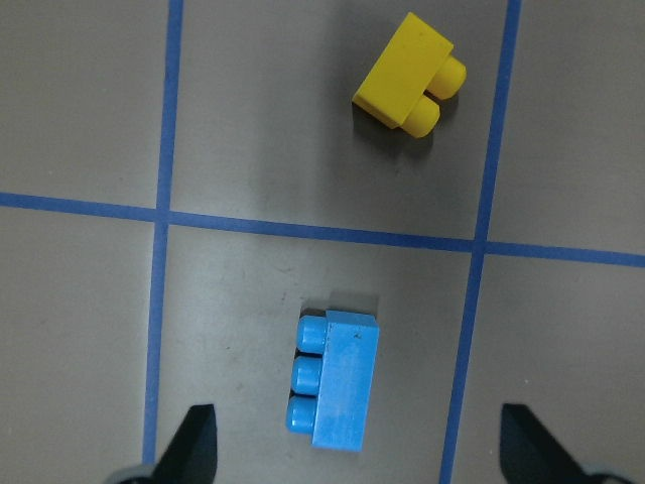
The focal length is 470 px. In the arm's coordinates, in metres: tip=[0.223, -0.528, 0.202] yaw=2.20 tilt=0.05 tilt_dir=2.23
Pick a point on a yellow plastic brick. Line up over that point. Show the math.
Yellow plastic brick: pixel (415, 65)
Spot straight below the gripper: (330, 290)
Gap right in the picture ≈ 0.058 m
Gap up in the picture ≈ 0.157 m
Picture right, in the arm's axes = (cos(yaw), sin(yaw)) = (cos(2.20), sin(2.20)) = (-0.589, 0.808)
Picture up, in the arm's axes = (-sin(yaw), cos(yaw)) = (-0.808, -0.589)
Move = gap right × picture right + gap up × picture up = 0.058 × (-0.589, 0.808) + 0.157 × (-0.808, -0.589) = (-0.161, -0.046) m
Target = tip + move = (0.223, -0.528) + (-0.161, -0.046) = (0.062, -0.574) m
Length of the move = √((-0.161)² + (-0.046)²) = 0.167 m
Lined up already (within 0.02 m)? 0.167 ≥ 0.02, so no
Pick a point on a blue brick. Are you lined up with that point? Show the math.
Blue brick: pixel (339, 340)
Spot straight below the gripper: (330, 290)
Gap right in the picture ≈ 0.004 m
Gap up in the picture ≈ -0.030 m
Picture right, in the arm's axes = (cos(yaw), sin(yaw)) = (cos(2.20), sin(2.20)) = (-0.589, 0.808)
Picture up, in the arm's axes = (-sin(yaw), cos(yaw)) = (-0.808, -0.589)
Move = gap right × picture right + gap up × picture up = 0.004 × (-0.589, 0.808) + (-0.030) × (-0.808, -0.589) = (0.022, 0.021) m
Target = tip + move = (0.223, -0.528) + (0.022, 0.021) = (0.245, -0.507) m
Length of the move = √(0.022² + 0.021²) = 0.030 m
Lined up (within 0.02 m)? 0.030 ≥ 0.02, so no
